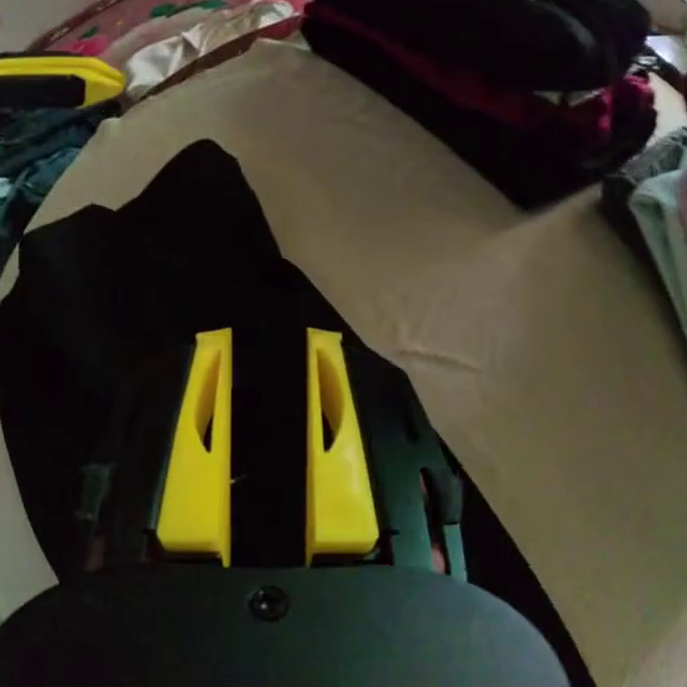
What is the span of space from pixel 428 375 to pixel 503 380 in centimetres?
6.8

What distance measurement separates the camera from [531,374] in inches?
11.60

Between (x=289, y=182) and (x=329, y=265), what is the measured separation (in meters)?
0.120

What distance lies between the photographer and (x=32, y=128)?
1.551ft

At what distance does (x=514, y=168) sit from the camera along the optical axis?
0.341 m

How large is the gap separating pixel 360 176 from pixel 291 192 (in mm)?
80

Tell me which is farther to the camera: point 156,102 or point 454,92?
point 156,102

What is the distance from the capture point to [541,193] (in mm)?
347

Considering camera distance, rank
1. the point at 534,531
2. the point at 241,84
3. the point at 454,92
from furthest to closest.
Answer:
the point at 241,84, the point at 454,92, the point at 534,531

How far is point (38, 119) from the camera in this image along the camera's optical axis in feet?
1.591

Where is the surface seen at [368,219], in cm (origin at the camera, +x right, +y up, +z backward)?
(2.8, 12.6, -34.5)

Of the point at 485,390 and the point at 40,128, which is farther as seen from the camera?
the point at 40,128

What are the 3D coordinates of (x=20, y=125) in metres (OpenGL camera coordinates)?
(-0.743, 0.543, -0.485)

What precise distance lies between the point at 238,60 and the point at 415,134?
35.8 cm

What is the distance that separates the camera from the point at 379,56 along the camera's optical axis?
376 millimetres

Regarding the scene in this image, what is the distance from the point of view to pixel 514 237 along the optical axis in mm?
337

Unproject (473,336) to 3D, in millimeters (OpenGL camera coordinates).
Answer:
(118, 7, -307)

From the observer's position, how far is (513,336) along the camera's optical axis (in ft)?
1.003

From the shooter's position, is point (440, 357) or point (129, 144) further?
point (129, 144)

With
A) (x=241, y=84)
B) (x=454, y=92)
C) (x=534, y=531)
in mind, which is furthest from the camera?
(x=241, y=84)

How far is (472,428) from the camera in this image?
0.926 feet

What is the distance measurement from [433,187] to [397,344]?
185 mm

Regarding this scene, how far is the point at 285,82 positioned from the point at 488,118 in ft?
0.986
